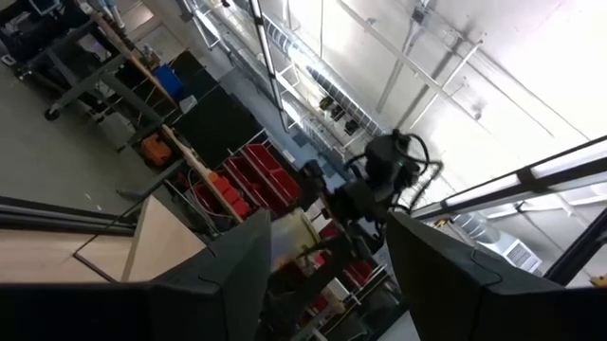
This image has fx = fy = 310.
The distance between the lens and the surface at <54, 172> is 2.37 metres.
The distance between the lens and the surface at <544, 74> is 2.33 metres.
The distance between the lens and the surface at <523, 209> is 3.41 metres.
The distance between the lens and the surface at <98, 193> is 2.73 metres.
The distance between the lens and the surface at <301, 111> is 5.16 metres.
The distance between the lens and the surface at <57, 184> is 2.30 metres.
